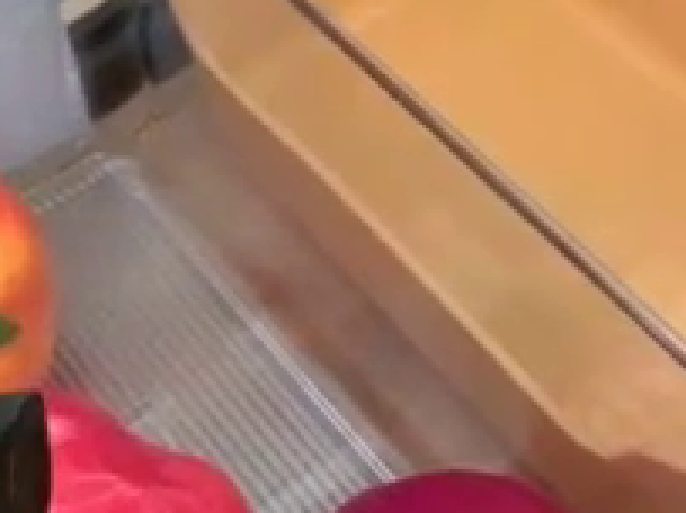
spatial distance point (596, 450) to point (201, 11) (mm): 140
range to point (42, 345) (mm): 236
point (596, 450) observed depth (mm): 211
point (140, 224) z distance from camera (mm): 294
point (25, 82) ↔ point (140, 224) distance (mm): 49
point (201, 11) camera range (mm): 267
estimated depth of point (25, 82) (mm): 272
